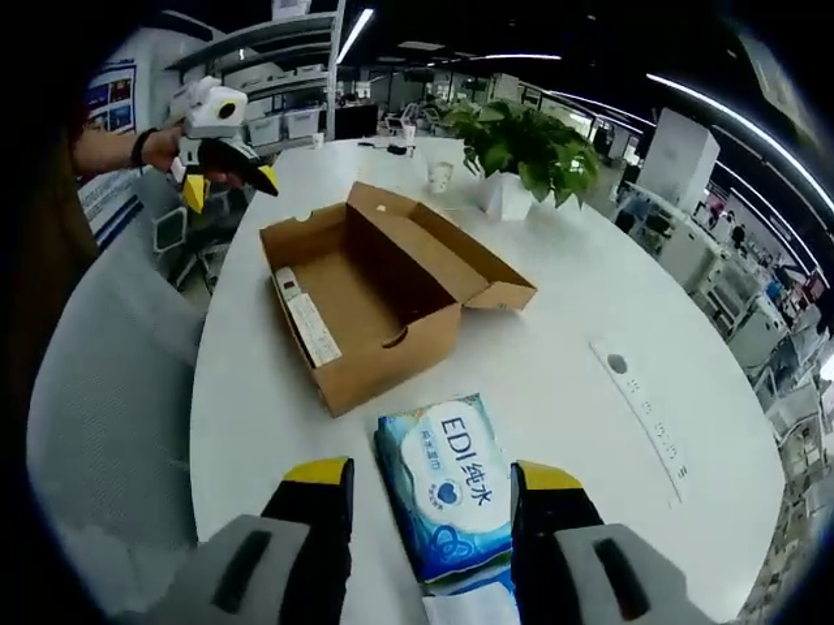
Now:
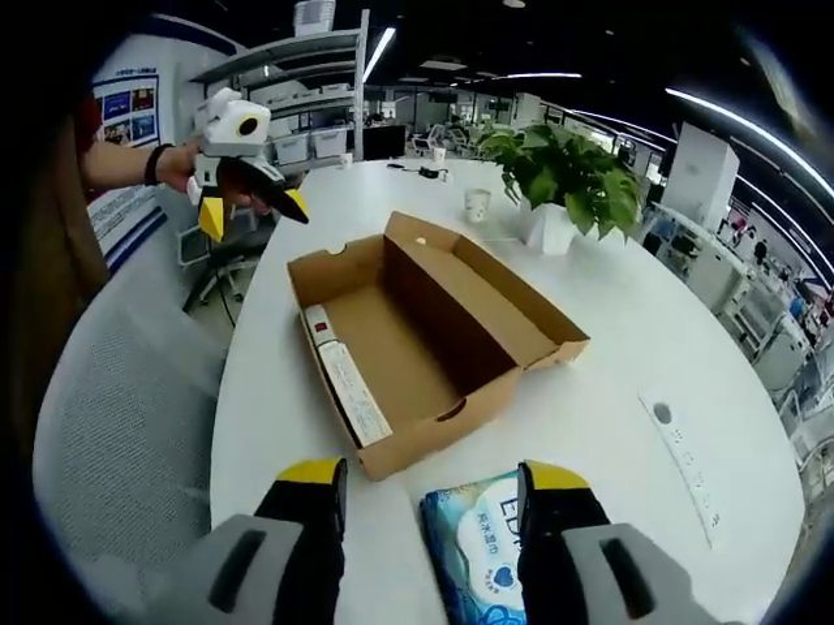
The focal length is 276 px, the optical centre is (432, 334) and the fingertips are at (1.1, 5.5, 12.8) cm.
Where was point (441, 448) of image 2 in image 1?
[395, 384]
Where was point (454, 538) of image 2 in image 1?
[399, 455]
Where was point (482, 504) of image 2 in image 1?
[425, 422]
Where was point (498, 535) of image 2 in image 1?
[440, 452]
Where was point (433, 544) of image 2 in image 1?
[386, 470]
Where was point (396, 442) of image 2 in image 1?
[346, 364]
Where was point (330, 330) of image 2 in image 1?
[297, 286]
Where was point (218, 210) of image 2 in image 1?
[199, 186]
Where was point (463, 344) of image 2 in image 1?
[412, 291]
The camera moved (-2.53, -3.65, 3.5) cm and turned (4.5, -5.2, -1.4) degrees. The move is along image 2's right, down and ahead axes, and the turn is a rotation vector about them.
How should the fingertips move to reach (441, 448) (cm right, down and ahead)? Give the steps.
Match in image 1: (395, 384)
Lens distortion: too large to triangulate
Estimated depth ≈ 25.7 cm
Right of the camera ≈ 0.9 cm
Down from the camera ≈ 11.3 cm
From the fingertips = (right, down, depth) - fingertips = (0.9, 11.3, 25.7) - (1.1, 5.5, 12.8) = (-0.2, 5.8, 12.9) cm
Is that point where the fingertips would close? no
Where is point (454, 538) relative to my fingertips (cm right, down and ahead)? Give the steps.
Match in image 1: (399, 455)
Lens distortion: too large to triangulate
Estimated depth ≈ 15.5 cm
Right of the camera ≈ 1.5 cm
Down from the camera ≈ 14.4 cm
From the fingertips = (right, down, depth) - fingertips = (1.5, 14.4, 15.5) - (1.1, 5.5, 12.8) = (0.4, 8.9, 2.7) cm
Is that point where the fingertips would close? no
